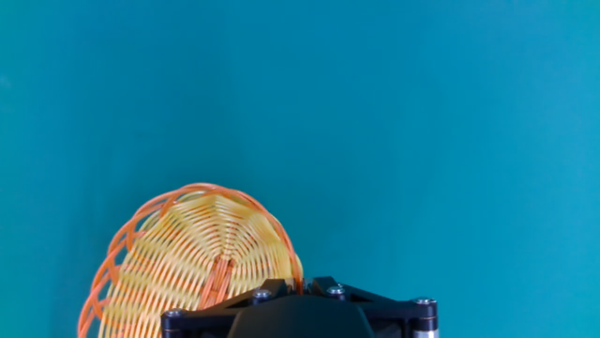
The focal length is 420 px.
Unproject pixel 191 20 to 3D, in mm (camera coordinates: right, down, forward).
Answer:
(-81, -112, 308)

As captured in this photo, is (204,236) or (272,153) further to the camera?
(272,153)

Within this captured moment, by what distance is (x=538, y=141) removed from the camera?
33.4 centimetres

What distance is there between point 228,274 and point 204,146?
10.8cm

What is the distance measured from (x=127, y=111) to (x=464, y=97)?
0.834ft

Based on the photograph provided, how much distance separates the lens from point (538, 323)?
0.352 metres

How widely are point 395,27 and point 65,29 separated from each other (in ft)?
0.785

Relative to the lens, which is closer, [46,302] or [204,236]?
[204,236]

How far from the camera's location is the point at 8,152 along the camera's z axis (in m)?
0.310

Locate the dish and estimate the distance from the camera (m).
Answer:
(191, 253), 0.251 m

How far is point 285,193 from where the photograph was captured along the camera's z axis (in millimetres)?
327

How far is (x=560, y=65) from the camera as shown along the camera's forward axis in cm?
32.8

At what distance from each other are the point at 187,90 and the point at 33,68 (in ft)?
0.359

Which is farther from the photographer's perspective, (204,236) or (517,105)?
(517,105)

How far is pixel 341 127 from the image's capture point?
323mm

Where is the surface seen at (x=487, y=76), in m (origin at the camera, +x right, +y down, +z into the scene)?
(0.141, -0.075, 0.325)

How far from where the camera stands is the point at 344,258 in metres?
0.336

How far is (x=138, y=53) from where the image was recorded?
30.8 cm
